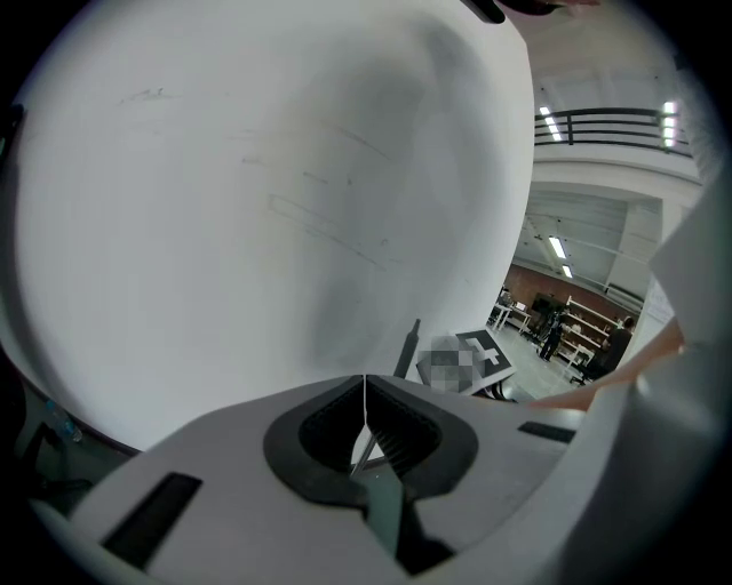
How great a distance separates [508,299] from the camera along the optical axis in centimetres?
450.6

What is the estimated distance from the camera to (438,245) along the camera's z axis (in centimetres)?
28.6

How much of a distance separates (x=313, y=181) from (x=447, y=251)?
0.252 m

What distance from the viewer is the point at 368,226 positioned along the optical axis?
23.1cm

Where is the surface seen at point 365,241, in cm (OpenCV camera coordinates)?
(0.2, -7.1, 23.7)

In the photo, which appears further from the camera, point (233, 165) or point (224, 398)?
point (224, 398)

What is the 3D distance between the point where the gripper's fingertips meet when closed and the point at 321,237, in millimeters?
174

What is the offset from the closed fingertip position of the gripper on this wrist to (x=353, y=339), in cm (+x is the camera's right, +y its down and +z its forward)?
(-2.5, 3.0, 18.2)

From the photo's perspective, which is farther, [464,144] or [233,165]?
[464,144]

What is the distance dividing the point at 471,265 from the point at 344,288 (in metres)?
0.280

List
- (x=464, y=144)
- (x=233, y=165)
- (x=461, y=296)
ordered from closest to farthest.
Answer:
(x=233, y=165) → (x=464, y=144) → (x=461, y=296)

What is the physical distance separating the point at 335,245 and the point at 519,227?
50.2cm

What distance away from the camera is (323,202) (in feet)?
0.651

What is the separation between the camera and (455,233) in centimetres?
29.1

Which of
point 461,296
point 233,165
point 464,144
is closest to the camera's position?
point 233,165

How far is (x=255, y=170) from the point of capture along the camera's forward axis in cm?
15.5

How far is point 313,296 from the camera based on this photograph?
0.784 ft

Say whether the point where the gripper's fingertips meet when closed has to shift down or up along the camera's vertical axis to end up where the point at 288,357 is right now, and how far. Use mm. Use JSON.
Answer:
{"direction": "down", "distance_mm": 53}

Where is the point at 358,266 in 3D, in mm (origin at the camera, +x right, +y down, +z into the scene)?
(-8, -37, 248)

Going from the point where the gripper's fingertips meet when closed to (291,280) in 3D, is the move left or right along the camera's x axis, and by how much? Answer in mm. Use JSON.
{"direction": "left", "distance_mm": 105}

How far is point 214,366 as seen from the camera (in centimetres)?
21.2

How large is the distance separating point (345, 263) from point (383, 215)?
0.286 feet

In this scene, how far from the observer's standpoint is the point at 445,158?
9.01 inches

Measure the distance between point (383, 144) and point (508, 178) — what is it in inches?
13.25

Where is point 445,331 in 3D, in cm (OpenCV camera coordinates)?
(19.3, 9.5, 38.1)

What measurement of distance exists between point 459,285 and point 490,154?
29.0 centimetres
